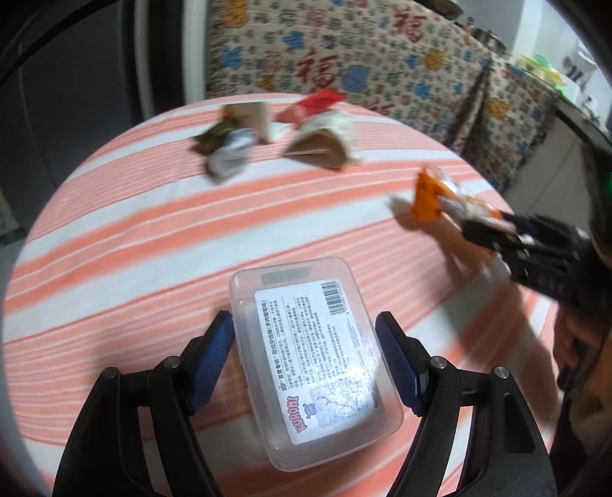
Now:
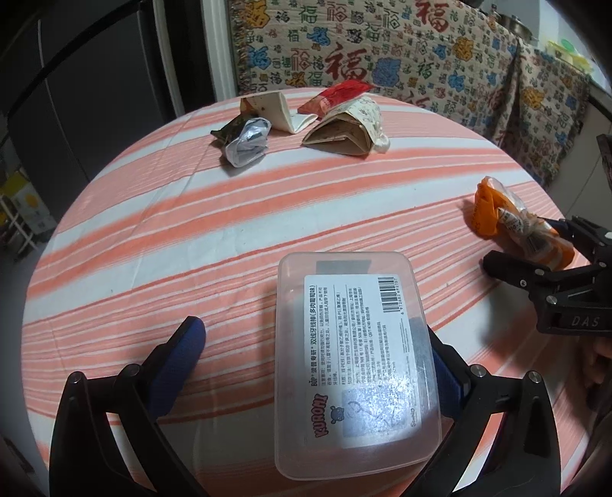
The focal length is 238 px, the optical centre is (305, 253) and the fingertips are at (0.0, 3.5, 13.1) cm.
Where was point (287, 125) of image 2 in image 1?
[266, 134]
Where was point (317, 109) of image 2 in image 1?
[293, 118]
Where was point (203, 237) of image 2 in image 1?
[195, 248]
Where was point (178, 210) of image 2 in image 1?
[166, 218]
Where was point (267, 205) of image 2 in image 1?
[253, 217]
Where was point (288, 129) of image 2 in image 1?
[267, 138]
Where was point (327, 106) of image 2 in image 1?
[303, 115]
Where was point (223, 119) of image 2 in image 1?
[201, 123]
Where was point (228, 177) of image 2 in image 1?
[213, 186]
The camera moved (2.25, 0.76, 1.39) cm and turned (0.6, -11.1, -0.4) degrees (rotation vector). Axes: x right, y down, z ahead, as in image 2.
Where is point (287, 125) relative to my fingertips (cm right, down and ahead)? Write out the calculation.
In image 1: (266, 134)
Lens distortion: noticeable, but triangulation still works here
Corrected for the turn = (266, 134) rotated by (-0.6, 11.1, 0.4) degrees = (313, 138)
Disparity in x = 313 − 287 = 26 px
Pixels from centre = 313 − 305 = 8 px
Depth = (focal length × move right − pixels from centre × move ahead) / disparity = (238 × 2.25 − 8 × 1.39) / 26 = (535.5 − 11.12) / 26 = 524.38 / 26 = 20.2 cm
Right of the camera ≈ -1.7 cm
Down from the camera ≈ -12.2 cm
Offset = (right, down, depth) − fingertips = (-1.7, -12.2, 20.2) − (0.0, 3.5, 13.1) = (-1.7, -15.7, 7.1) cm
Is that point where the fingertips would close? no
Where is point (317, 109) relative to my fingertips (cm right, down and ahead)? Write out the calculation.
In image 1: (293, 118)
Lens distortion: too large to triangulate
Depth by eye ≈ 23.7 cm
Right of the camera ≈ 1.4 cm
Down from the camera ≈ -16.6 cm
Offset = (right, down, depth) − fingertips = (1.4, -16.6, 23.7) − (0.0, 3.5, 13.1) = (1.4, -20.1, 10.6) cm
Is that point where the fingertips would close? no
